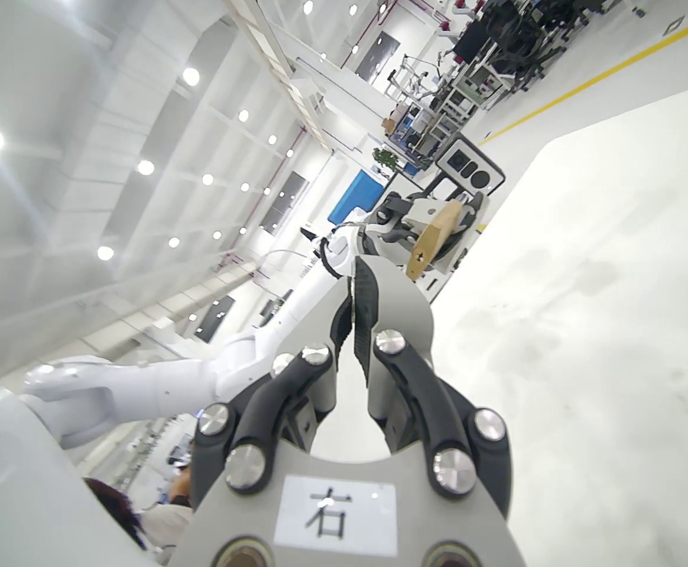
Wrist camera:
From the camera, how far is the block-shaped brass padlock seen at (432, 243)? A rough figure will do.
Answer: 0.2 metres.
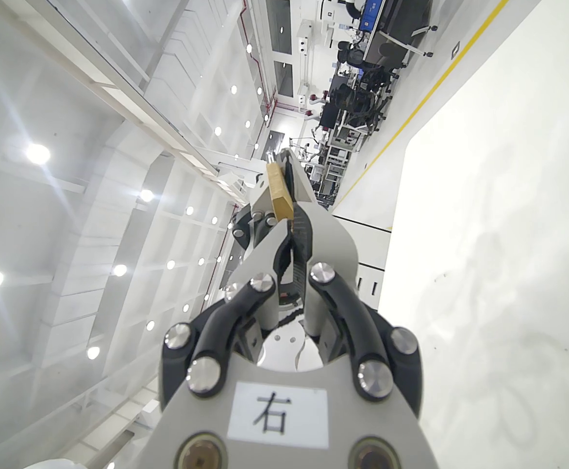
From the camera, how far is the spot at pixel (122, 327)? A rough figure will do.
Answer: 3.9 metres.
